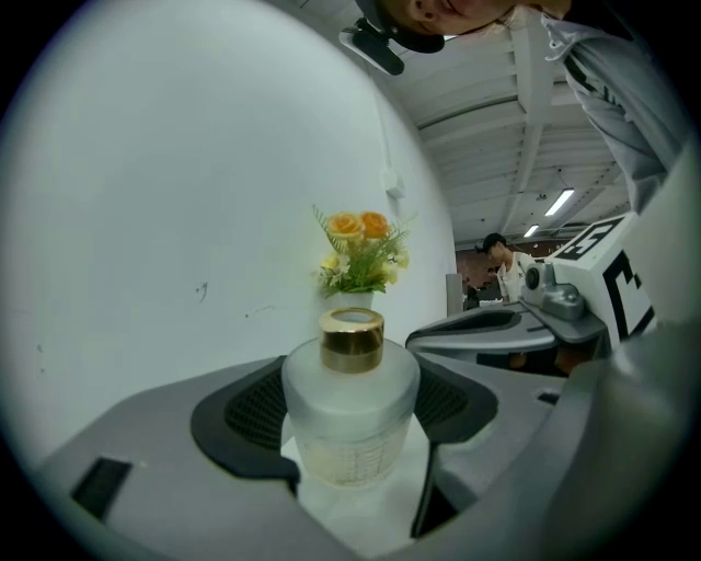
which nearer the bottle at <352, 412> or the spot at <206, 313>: The bottle at <352, 412>.
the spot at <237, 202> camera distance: 19.4 cm.
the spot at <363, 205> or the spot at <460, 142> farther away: The spot at <460, 142>.
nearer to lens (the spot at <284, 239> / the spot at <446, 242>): The spot at <284, 239>.
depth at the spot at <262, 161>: 21.8 cm.
